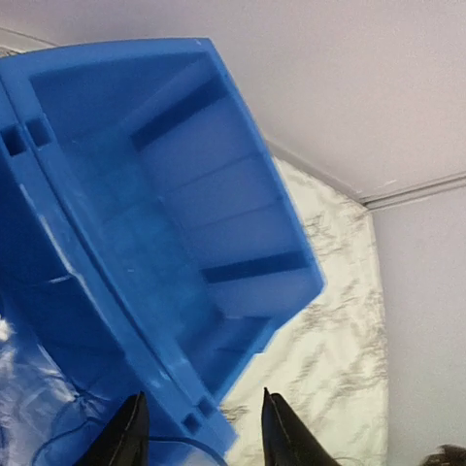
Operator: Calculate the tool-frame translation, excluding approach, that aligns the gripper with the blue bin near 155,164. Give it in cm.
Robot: left by 4.1 / up by 3.3
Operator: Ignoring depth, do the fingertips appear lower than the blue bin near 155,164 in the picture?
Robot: yes
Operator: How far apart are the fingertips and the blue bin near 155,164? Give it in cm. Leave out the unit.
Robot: 21.4
